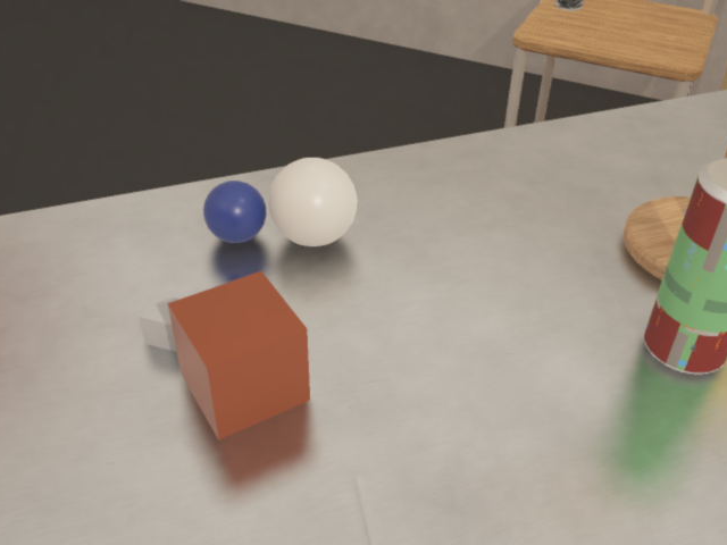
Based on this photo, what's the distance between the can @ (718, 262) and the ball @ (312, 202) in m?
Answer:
~0.267 metres
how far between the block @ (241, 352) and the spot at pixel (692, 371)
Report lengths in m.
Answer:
~0.285 metres
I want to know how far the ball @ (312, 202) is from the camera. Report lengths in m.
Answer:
~0.540 metres
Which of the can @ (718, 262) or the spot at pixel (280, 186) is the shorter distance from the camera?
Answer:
The can @ (718, 262)
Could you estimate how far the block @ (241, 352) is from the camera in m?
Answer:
~0.412 metres
